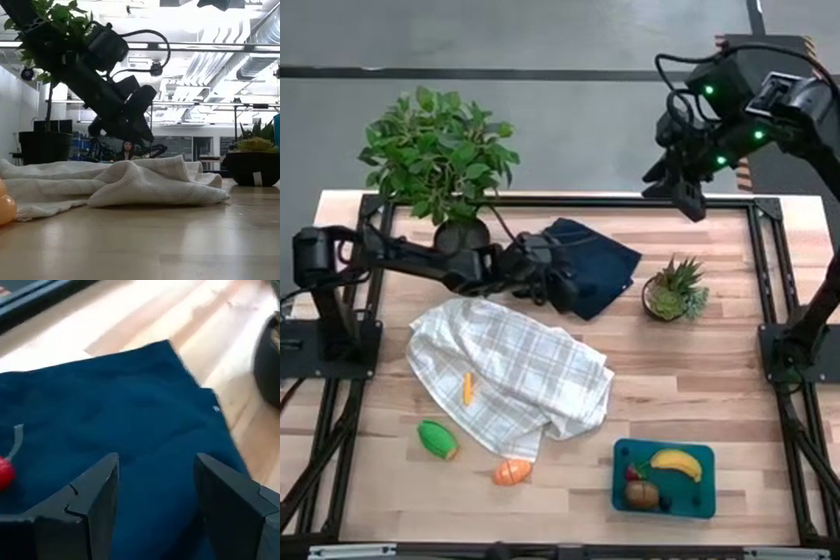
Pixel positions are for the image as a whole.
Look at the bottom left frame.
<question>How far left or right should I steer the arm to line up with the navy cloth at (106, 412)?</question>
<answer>left 1.4 inches</answer>
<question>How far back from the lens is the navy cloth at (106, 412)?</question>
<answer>~8.1 inches</answer>
